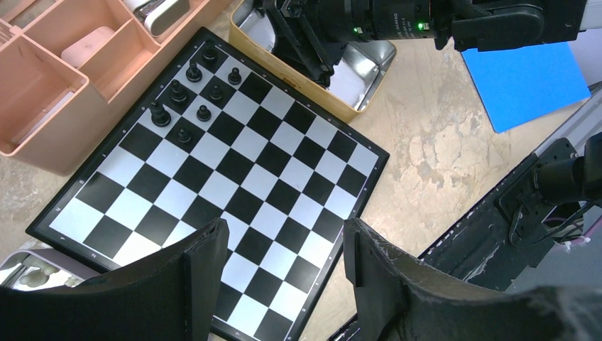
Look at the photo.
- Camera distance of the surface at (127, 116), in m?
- 0.320 metres
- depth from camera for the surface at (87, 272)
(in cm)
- 27.3 centimetres
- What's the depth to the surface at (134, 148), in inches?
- 12.4 inches
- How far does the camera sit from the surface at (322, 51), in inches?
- 12.0 inches
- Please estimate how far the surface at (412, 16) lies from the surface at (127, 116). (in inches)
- 11.5 inches
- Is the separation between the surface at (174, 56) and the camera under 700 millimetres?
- Yes
